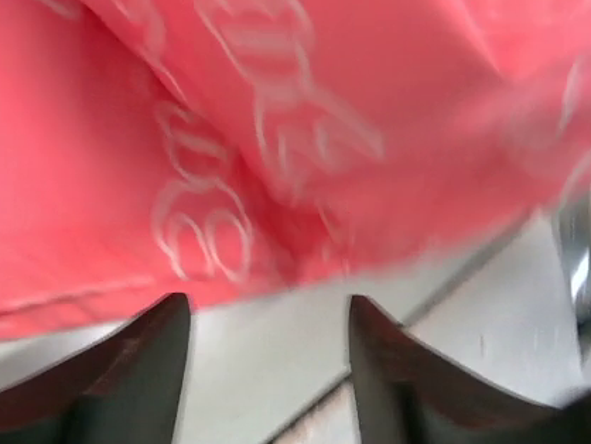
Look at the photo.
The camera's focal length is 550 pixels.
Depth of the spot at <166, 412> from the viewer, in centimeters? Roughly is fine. 12
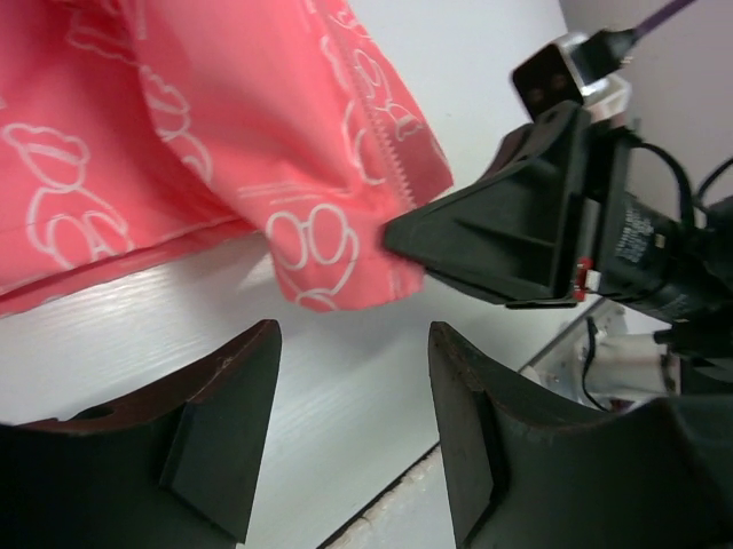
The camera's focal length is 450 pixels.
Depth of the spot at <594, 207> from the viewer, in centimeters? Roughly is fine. 22
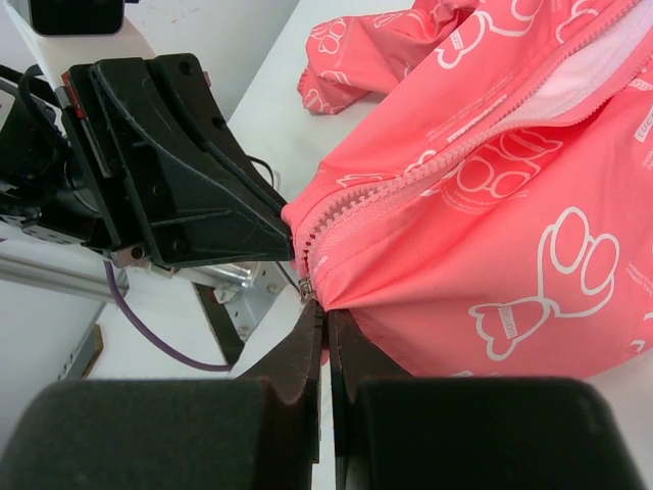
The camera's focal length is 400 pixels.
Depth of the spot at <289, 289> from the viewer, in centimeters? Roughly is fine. 42
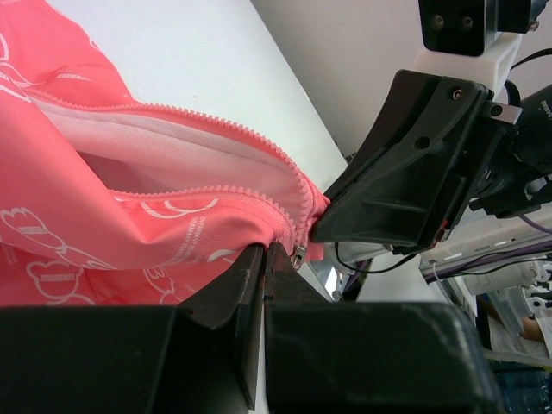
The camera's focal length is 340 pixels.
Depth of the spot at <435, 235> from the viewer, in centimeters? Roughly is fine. 21
